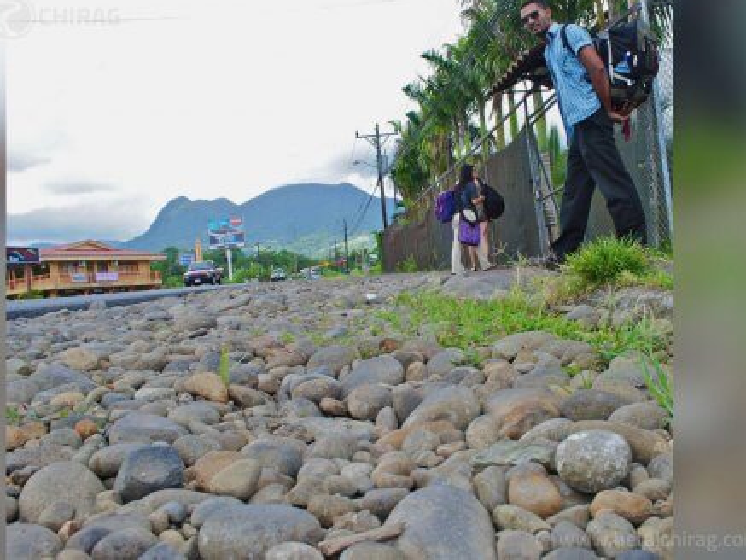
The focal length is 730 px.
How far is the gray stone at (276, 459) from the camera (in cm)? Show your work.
Edges: (243, 447), (300, 467)
True span ≈ 14.9 cm
Span in the image = sqrt((300 - 243)^2 + (467 - 447)^2) = 60 px
Distance = focal length * true span / span in the image = 730 * 14.9 / 60 = 181.3 cm
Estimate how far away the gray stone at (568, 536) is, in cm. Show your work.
Edges: (551, 538), (589, 538)
True span ≈ 6.0 cm
Span in the image = 589 - 551 = 38 px
Distance = focal length * true span / span in the image = 730 * 6.0 / 38 = 115.3 cm
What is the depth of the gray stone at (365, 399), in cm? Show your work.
Edges: (345, 400), (391, 400)
True span ≈ 15.1 cm
Span in the image = 391 - 345 = 46 px
Distance = focal length * true span / span in the image = 730 * 15.1 / 46 = 239.6 cm
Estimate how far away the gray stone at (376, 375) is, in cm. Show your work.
Edges: (340, 381), (403, 367)
True span ≈ 23.9 cm
Span in the image = sqrt((403 - 340)^2 + (381 - 367)^2) = 65 px
Distance = focal length * true span / span in the image = 730 * 23.9 / 65 = 268.4 cm
